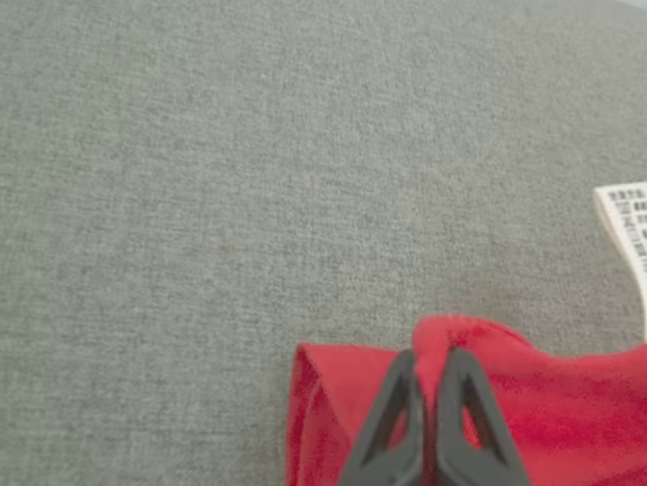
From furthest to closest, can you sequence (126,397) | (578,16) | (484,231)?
1. (578,16)
2. (484,231)
3. (126,397)

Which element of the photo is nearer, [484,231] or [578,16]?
[484,231]

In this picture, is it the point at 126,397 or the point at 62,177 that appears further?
the point at 62,177

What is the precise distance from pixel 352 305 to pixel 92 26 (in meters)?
0.12

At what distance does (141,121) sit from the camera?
0.628ft

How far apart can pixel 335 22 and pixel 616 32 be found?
149 millimetres

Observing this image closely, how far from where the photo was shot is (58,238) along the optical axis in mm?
164

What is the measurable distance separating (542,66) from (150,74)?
0.15 metres

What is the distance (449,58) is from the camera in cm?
24.4

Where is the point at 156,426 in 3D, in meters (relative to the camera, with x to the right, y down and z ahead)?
(-0.036, 0.040, 0.142)

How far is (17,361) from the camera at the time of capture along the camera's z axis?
0.14 metres

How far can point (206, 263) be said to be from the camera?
0.17m

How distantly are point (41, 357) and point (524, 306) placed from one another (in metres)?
0.12

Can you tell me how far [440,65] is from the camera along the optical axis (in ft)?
0.79

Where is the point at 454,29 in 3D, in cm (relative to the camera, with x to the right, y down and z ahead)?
(5.3, -8.5, 25.9)

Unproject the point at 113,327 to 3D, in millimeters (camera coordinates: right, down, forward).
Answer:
(-48, 20, 153)

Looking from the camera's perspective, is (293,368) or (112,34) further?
(112,34)

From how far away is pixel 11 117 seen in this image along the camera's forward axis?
18.3cm

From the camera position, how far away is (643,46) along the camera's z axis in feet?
0.97

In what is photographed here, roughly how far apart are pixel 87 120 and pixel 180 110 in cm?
2.5

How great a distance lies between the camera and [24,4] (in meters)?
0.21

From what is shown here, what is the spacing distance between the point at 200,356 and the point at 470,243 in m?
0.09

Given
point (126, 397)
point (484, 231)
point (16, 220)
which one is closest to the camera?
point (126, 397)
